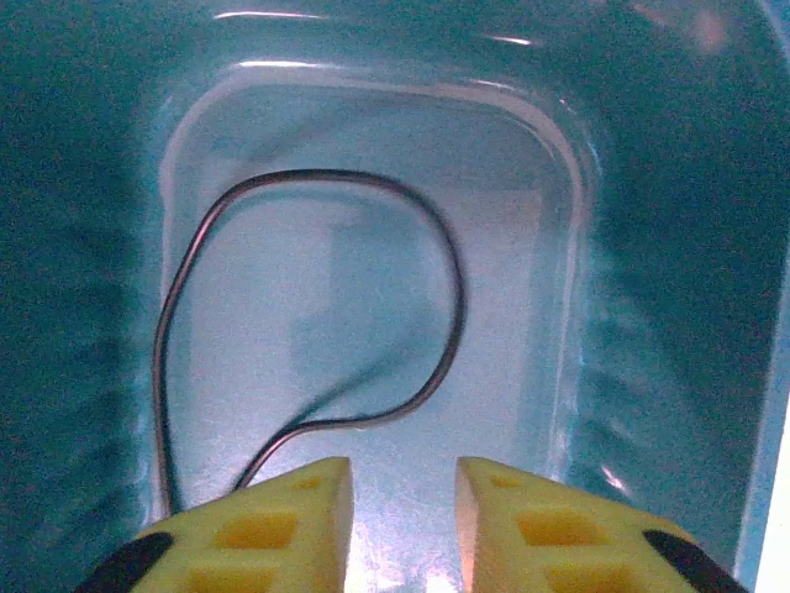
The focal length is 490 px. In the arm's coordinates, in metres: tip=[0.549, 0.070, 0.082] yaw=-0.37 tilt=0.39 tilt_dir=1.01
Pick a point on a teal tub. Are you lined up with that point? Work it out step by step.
Teal tub: at (74, 310)
Where the gripper would land: (388, 395)
Gap right in the image ~ -0.079 m
Gap up in the image ~ 0.030 m
Image right, in the arm's axes = (cos(yaw), sin(yaw)) = (cos(-0.37), sin(-0.37)) = (0.932, -0.362)
Image up, in the arm's axes = (-sin(yaw), cos(yaw)) = (0.362, 0.932)
Move = gap right * image right + gap up * image up = -0.079 * (0.932, -0.362) + 0.030 * (0.362, 0.932) = (-0.063, 0.057) m
New position = tip + move = (0.549, 0.070) + (-0.063, 0.057) = (0.486, 0.127) m
Length of the move = sqrt((-0.063)**2 + 0.057**2) = 0.085 m
Lined up (within 0.02 m)? 0.085 >= 0.02, so no
